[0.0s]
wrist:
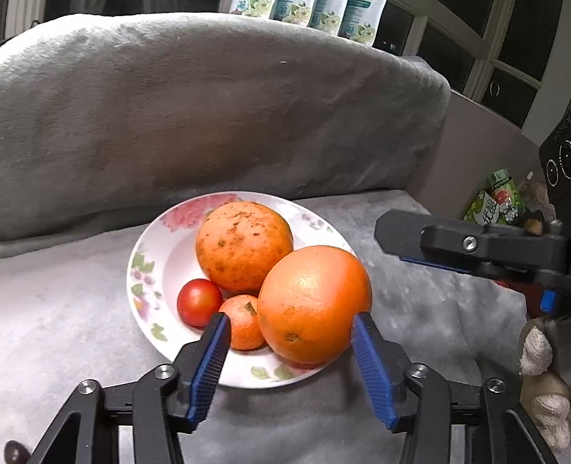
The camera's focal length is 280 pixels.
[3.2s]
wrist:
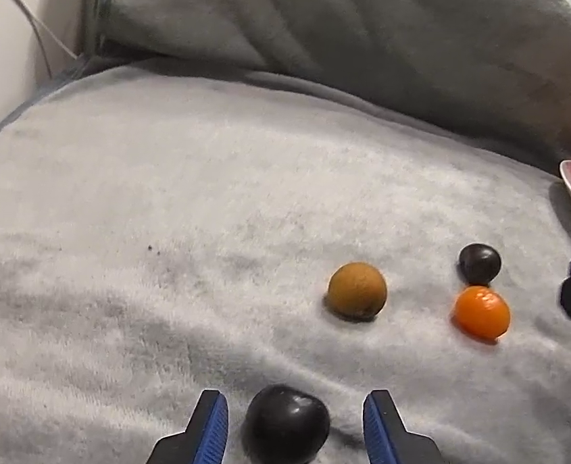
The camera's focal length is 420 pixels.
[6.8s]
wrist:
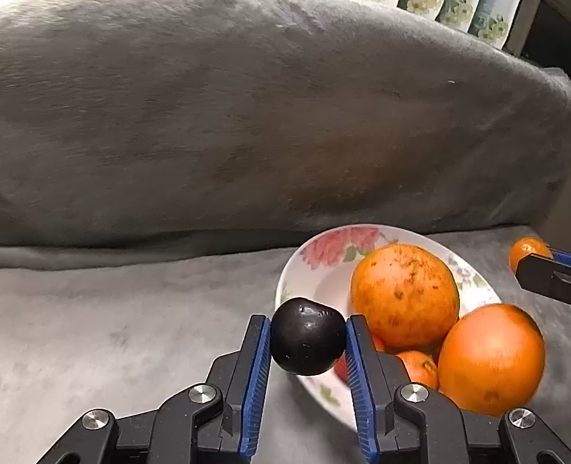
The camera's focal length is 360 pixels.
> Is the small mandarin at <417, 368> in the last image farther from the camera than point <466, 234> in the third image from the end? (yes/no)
yes
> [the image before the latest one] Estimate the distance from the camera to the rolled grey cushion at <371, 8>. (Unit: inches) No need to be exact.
12 in
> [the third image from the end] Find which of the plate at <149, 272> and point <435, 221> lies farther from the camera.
the plate at <149, 272>
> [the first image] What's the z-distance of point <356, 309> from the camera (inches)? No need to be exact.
5 in
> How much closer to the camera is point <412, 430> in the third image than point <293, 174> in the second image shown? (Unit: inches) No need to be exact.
7 in
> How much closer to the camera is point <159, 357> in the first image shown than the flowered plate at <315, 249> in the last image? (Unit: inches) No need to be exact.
4 in
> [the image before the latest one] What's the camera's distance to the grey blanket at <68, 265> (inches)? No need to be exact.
6 in
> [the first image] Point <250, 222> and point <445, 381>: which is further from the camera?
point <250, 222>
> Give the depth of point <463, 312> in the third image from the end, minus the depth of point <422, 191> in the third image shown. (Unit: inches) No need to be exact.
-3 in
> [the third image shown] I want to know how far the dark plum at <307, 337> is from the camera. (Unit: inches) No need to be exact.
4 in
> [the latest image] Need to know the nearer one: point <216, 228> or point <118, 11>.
point <118, 11>
